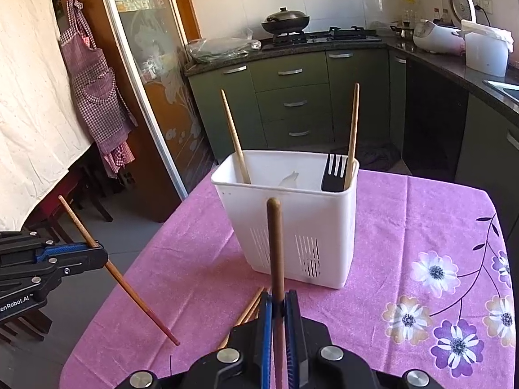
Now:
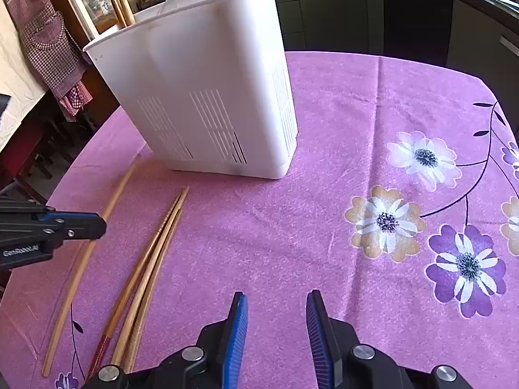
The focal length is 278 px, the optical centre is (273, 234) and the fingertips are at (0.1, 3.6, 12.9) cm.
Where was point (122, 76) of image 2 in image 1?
[243, 211]
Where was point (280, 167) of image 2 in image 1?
[342, 282]
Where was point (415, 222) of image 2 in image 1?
[426, 319]
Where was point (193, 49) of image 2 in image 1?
[307, 214]
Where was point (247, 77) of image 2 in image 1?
[338, 236]
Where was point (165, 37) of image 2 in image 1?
[289, 202]
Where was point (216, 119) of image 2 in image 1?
[308, 252]
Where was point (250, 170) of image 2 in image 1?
[319, 281]
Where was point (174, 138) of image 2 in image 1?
[268, 255]
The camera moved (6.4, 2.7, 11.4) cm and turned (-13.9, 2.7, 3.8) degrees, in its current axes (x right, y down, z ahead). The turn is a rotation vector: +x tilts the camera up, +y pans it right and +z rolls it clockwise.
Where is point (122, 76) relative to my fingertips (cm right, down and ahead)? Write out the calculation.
Same point in image 1: (243, 211)
Lens distortion: too large to triangulate
Depth ≈ 15.8 cm
Right of the camera ≈ -11.1 cm
Down from the camera ≈ -11.8 cm
From the fingertips = (right, down, depth) - fingertips = (-11.1, -11.8, 15.8) - (0.1, 3.6, 12.9) = (-11.2, -15.4, 2.9) cm
Between the fingers? no
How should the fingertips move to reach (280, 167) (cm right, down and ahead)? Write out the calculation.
Same point in image 1: (342, 282)
Lens distortion: too large to triangulate
Depth ≈ 22.0 cm
Right of the camera ≈ 0.6 cm
Down from the camera ≈ -5.5 cm
From the fingertips = (right, down, depth) - fingertips = (0.6, -5.5, 22.0) - (0.1, 3.6, 12.9) = (0.5, -9.1, 9.1) cm
Between the fingers? no
